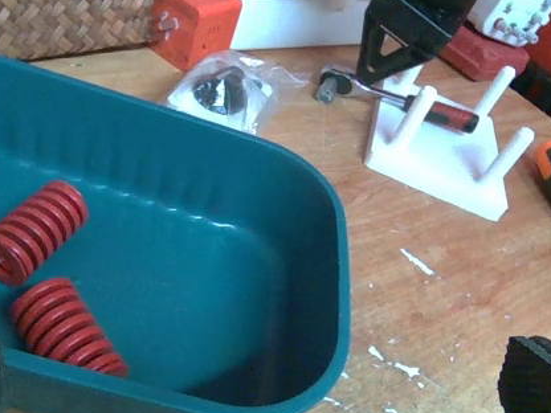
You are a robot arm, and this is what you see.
**In three-dimensional space, how far apart are pixel (481, 219) and pixel (170, 197)? No need to be exact.**
About 26 cm.

**Which is farther out, pixel (170, 197) or pixel (481, 219)?**
Pixel (481, 219).

**Tell me the distance from the camera to pixel (133, 334). No need to be exact.**
About 25 cm.

**Checking: how far is pixel (342, 220) from my camera right now? No need to be exact.**
About 26 cm.

**From this vantage point, how far off is pixel (445, 342)? No need to be exact.**
About 32 cm.

**For my depth test, please say which of pixel (249, 20) and pixel (166, 363) is the farther object.**
Pixel (249, 20).

**Find the distance between pixel (249, 20) and pixel (445, 342). No need to be exact.**
About 32 cm.

**Distance between pixel (166, 363) and pixel (133, 334) please
No need to be exact.**
About 2 cm.

